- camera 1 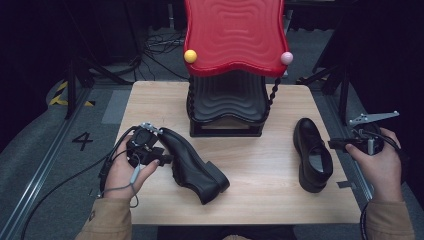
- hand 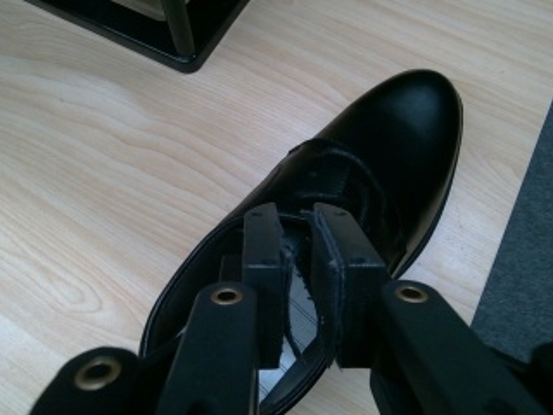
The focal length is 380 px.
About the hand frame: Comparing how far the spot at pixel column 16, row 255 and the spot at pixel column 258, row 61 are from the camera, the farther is the spot at pixel column 258, row 61.
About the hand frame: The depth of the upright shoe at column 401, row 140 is twenty-two centimetres.
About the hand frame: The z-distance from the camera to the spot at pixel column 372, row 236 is eighteen centimetres.
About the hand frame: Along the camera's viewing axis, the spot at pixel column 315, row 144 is twenty centimetres out.
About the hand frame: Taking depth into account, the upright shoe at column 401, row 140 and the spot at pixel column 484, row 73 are sixteen centimetres apart.
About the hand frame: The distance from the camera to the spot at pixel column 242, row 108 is thirty centimetres.
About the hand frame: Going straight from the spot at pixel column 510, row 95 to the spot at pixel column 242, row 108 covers twenty-two centimetres.
